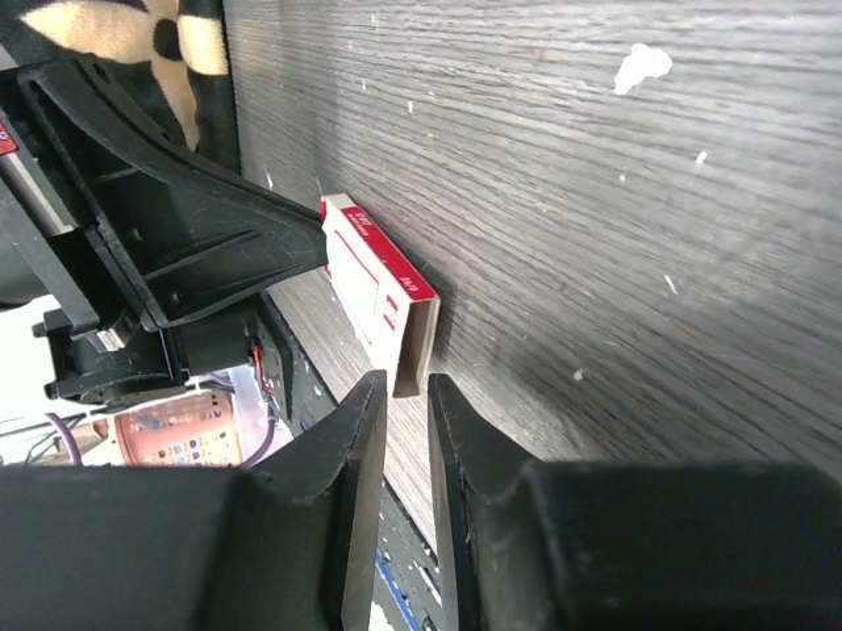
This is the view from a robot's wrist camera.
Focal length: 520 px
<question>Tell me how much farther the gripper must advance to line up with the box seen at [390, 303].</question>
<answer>Roughly 1.1 inches ahead of the tips.</answer>
